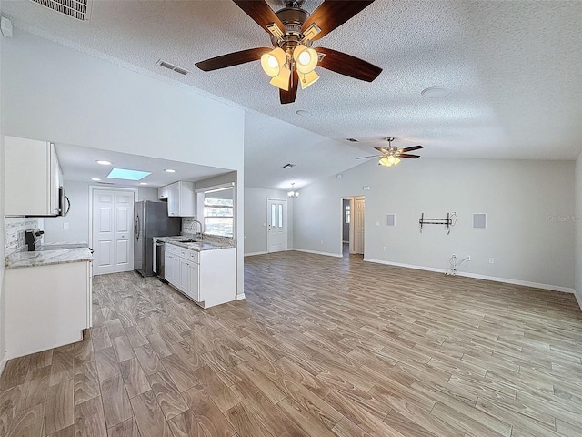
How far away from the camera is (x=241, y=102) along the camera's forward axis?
11.4 ft

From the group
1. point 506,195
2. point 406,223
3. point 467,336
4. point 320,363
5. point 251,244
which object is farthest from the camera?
point 251,244

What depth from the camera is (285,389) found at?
2.01m

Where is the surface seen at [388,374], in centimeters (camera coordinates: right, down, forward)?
(88, 140, 221)

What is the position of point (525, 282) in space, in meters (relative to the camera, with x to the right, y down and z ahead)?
(4.83, 1.32, 5.07)

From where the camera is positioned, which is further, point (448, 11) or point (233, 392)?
point (233, 392)

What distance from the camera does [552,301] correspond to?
4121 millimetres

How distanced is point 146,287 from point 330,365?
3.93 meters

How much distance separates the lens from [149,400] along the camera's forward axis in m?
1.87

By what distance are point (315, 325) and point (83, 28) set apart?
3.76m

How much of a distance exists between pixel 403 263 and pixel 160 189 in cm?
672

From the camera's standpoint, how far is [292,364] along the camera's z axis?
234 centimetres

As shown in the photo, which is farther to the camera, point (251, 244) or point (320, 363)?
point (251, 244)

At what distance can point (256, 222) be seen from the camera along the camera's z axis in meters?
8.92

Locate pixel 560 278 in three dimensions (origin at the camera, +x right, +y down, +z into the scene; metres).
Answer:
(5.18, 1.14, 4.72)

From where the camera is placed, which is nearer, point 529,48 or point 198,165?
point 529,48

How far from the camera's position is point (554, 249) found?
477 centimetres

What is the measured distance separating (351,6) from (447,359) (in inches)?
119

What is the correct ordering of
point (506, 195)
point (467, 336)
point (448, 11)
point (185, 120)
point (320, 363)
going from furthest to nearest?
1. point (506, 195)
2. point (185, 120)
3. point (467, 336)
4. point (320, 363)
5. point (448, 11)

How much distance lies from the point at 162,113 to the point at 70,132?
3.31ft

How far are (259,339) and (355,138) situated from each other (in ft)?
13.1

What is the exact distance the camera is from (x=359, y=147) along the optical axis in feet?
19.8

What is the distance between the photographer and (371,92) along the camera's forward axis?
270 centimetres
